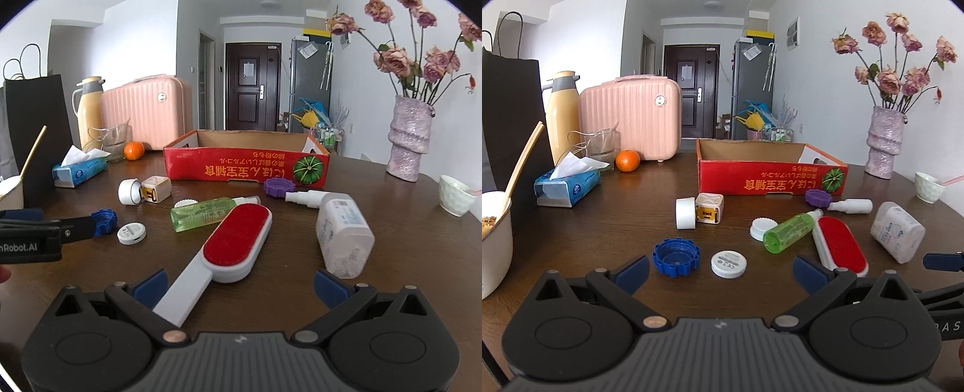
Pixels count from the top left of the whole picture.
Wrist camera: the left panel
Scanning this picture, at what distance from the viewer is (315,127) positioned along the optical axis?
212.2 centimetres

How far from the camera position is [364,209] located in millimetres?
357

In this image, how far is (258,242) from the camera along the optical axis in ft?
0.780

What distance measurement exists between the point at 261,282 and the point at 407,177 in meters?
0.570

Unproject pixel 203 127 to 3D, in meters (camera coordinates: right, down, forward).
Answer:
(-0.687, -1.637, 3.787)

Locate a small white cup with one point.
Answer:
(456,196)

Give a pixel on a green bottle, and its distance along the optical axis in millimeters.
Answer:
[205, 212], 294 millimeters

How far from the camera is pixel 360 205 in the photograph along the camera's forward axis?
0.368 metres

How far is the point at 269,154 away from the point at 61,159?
56.5 centimetres

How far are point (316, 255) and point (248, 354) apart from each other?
0.223m

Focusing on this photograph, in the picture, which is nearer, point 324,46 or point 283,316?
point 283,316

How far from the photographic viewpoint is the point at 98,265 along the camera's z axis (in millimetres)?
228

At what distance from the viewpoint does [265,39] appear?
351.8 centimetres

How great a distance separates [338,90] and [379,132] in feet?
4.511

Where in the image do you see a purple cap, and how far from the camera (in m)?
(276, 186), 0.375 m

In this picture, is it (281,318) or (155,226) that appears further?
(155,226)

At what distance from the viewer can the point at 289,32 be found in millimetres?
3320

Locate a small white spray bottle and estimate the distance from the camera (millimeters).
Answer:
(307, 197), 346 millimeters

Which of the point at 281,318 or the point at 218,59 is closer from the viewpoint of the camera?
the point at 281,318

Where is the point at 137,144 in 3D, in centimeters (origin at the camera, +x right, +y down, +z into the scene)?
(-30.6, -21.5, 58.2)

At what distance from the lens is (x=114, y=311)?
2.85 inches

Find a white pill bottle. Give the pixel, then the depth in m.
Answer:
[342,233], 0.195 m

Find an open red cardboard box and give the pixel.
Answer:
[245, 167]
